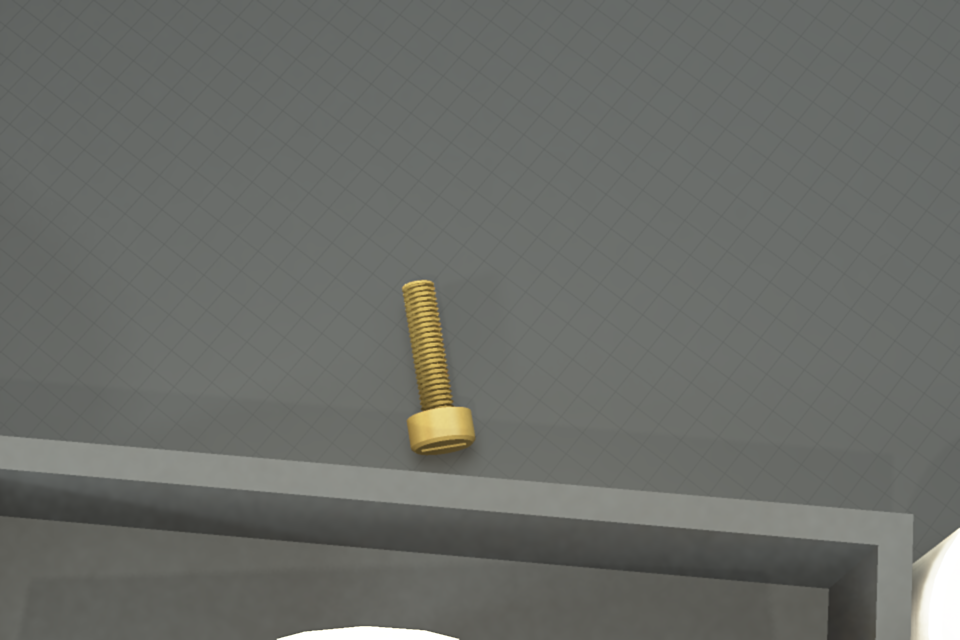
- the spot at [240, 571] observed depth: 52.7 centimetres
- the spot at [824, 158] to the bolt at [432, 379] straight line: 14.2 centimetres
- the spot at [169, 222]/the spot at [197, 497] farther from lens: the spot at [169, 222]
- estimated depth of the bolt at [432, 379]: 53.1 centimetres
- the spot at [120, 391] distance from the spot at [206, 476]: 9.4 centimetres
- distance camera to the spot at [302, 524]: 50.0 centimetres
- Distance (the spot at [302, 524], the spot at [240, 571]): 3.7 centimetres
